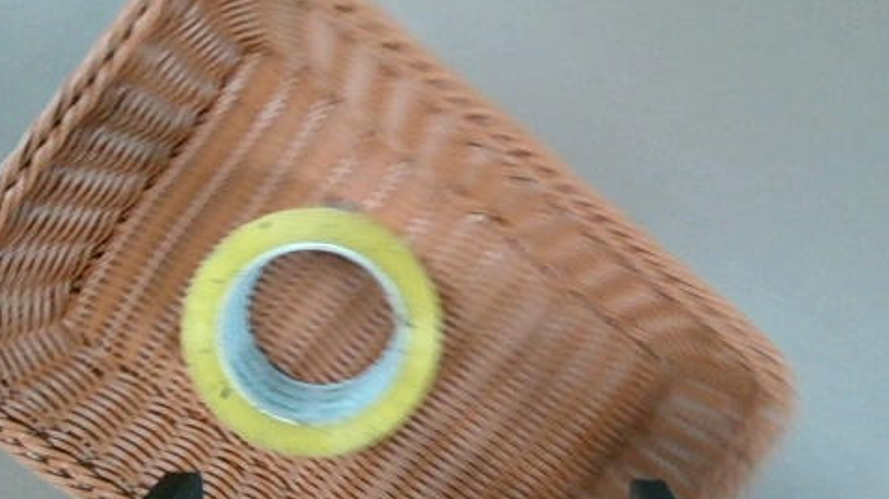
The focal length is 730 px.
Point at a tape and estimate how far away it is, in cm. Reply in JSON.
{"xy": [284, 414], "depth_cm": 32.9}
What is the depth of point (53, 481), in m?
0.310
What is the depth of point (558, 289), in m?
0.378
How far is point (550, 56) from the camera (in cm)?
37.3
